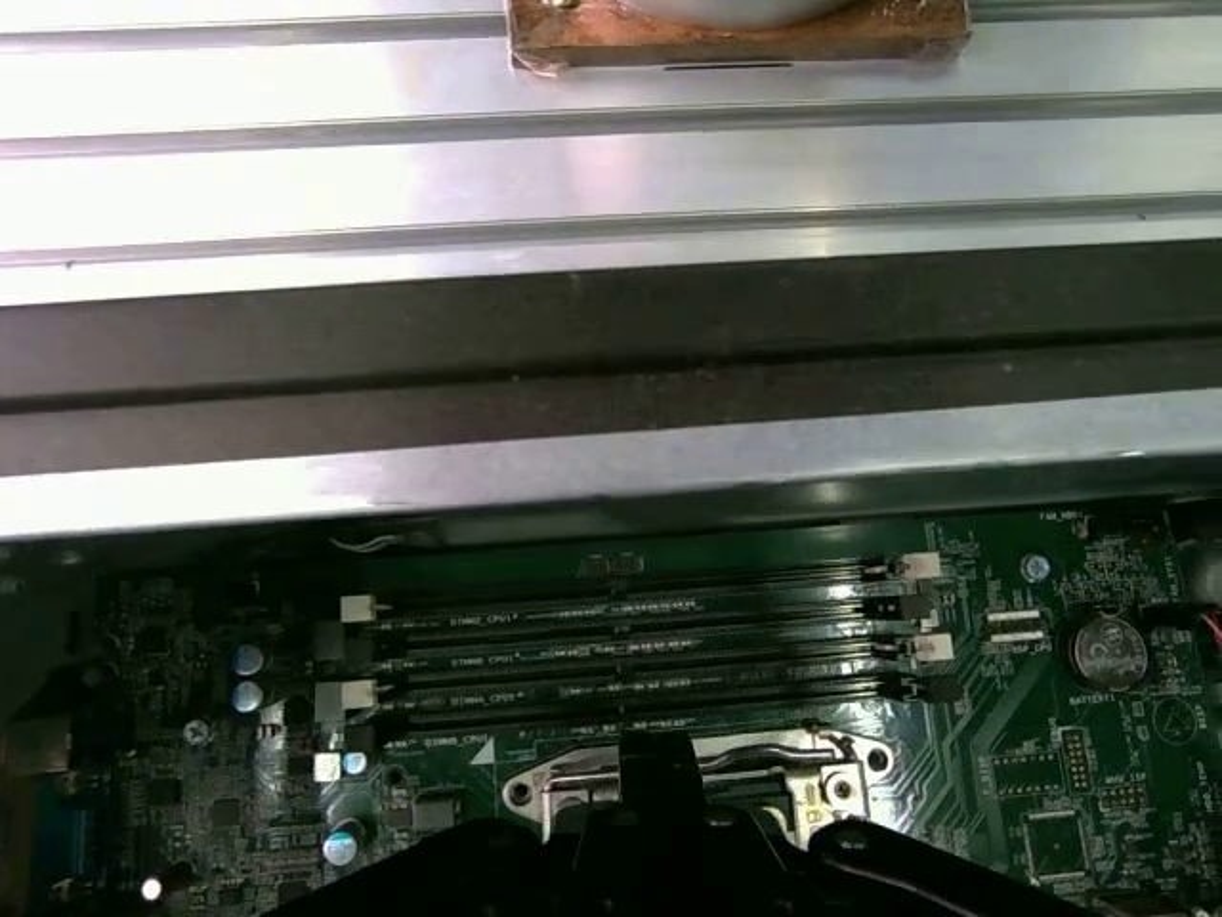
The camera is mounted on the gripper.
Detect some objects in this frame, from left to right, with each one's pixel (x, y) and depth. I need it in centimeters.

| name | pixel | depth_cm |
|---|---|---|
| black memory slot | [392, 726] | 19.4 |
| green computer motherboard | [1039, 694] | 20.4 |

